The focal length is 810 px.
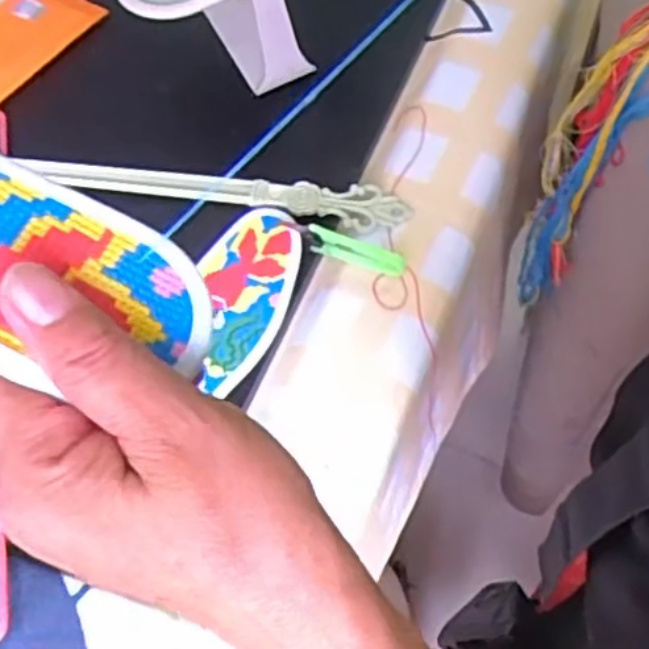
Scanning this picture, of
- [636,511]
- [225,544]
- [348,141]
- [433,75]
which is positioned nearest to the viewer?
[225,544]

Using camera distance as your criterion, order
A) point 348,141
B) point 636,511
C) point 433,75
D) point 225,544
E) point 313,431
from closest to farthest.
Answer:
1. point 225,544
2. point 636,511
3. point 313,431
4. point 433,75
5. point 348,141

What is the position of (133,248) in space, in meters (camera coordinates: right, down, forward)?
(-0.054, -0.022, 0.242)

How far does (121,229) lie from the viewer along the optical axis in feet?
0.794

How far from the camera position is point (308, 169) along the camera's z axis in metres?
0.800

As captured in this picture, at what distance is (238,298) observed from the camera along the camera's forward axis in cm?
55.0

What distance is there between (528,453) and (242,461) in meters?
0.827

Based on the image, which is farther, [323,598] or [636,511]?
[636,511]

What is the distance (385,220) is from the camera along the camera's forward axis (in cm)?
56.7

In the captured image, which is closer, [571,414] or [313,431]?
[313,431]

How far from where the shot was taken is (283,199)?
1.892 feet

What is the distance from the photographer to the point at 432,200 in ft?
1.880

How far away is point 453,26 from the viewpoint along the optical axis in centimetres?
66.2

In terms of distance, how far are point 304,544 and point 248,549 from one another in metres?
0.015

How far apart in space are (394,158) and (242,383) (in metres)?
0.203

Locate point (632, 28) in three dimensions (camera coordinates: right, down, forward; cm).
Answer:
(20.2, -19.4, 50.5)

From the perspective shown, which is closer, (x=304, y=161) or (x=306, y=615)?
(x=306, y=615)

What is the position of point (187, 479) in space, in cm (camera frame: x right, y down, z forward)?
(-3.3, 3.8, 20.8)

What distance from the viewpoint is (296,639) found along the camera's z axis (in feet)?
0.702

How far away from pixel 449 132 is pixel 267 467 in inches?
17.19

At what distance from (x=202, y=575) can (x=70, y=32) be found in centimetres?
58.3

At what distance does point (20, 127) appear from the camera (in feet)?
2.170

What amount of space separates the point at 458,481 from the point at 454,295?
756mm
